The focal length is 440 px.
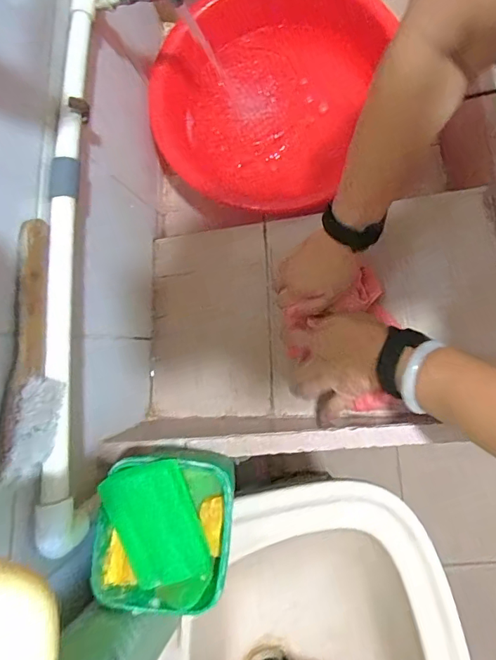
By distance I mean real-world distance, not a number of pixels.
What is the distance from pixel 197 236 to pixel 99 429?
0.28m

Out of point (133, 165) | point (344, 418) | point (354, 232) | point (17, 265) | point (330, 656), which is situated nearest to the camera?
point (17, 265)

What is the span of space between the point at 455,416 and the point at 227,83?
0.60 meters

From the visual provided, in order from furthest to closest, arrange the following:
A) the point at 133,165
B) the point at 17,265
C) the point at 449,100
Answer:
the point at 133,165
the point at 17,265
the point at 449,100

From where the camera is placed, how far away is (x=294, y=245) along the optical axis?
54.1 centimetres

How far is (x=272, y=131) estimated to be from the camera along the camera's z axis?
26.08 inches

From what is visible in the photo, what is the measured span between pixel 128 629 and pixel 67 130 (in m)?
0.44

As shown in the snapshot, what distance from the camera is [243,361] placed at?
635 millimetres

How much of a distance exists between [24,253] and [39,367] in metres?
0.10

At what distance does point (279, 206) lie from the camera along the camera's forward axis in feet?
1.92

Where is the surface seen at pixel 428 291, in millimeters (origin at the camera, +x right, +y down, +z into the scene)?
(231, -53, 536)

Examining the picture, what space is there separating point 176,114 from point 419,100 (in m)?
0.46

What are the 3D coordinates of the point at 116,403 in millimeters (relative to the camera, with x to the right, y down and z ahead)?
(-170, 85, 656)

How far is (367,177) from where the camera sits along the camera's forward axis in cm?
37.2

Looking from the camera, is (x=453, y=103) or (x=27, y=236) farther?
(x=27, y=236)

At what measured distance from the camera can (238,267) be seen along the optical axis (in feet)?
2.09

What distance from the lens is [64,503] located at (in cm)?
41.2

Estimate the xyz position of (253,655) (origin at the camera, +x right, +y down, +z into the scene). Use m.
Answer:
(0.016, 0.377, 0.641)

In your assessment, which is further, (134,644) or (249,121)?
(249,121)

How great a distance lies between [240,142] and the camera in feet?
2.19

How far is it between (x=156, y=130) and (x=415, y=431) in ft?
1.79

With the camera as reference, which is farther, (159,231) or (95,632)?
(159,231)

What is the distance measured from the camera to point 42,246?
403mm
